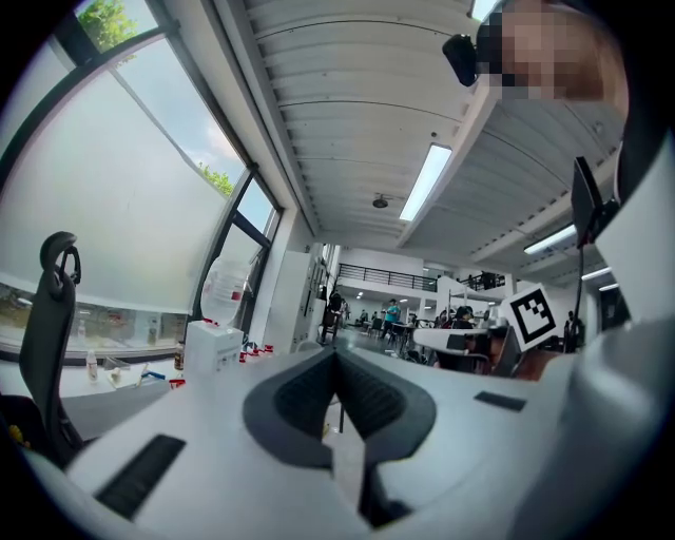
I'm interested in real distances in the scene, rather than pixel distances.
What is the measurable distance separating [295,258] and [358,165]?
1499mm

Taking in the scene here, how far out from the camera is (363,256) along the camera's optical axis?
479.9cm

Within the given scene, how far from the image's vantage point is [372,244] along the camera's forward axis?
341.1cm

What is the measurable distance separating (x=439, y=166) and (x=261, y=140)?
1.745 metres

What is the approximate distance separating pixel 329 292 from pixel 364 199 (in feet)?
8.473

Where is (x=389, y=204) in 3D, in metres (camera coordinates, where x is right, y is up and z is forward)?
(0.835, 1.063, 2.334)

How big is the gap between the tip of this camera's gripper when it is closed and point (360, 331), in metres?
5.191

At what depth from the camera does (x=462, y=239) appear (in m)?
2.728

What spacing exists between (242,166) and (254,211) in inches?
25.13

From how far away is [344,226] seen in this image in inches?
128.98

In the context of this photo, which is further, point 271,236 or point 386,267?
point 386,267

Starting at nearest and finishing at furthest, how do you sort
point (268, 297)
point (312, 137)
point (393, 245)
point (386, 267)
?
point (312, 137) < point (268, 297) < point (393, 245) < point (386, 267)

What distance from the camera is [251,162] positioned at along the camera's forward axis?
1.522 m

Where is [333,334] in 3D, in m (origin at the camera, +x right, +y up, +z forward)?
(-0.084, -1.736, 4.137)

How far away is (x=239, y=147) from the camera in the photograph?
127.6 cm

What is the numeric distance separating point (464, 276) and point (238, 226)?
627.5 cm

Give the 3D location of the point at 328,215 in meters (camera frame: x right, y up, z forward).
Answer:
(-0.164, 1.091, 3.015)

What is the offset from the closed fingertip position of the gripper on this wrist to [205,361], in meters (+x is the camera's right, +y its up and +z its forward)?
(-0.823, -0.506, 0.626)

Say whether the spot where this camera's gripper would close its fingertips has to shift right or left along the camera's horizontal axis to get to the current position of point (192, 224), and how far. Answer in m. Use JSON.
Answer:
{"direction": "left", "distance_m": 1.257}

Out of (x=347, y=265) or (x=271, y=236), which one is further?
(x=347, y=265)

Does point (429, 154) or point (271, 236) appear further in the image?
point (271, 236)

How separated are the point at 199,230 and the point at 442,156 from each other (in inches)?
88.67

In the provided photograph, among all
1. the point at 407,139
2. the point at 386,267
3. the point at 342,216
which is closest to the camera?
the point at 407,139

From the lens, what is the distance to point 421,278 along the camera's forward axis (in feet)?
15.329

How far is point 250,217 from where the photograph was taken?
6.246 feet

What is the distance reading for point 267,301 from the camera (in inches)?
82.07

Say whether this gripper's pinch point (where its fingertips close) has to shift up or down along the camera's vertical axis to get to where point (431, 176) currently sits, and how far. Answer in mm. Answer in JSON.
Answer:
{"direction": "up", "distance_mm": 987}
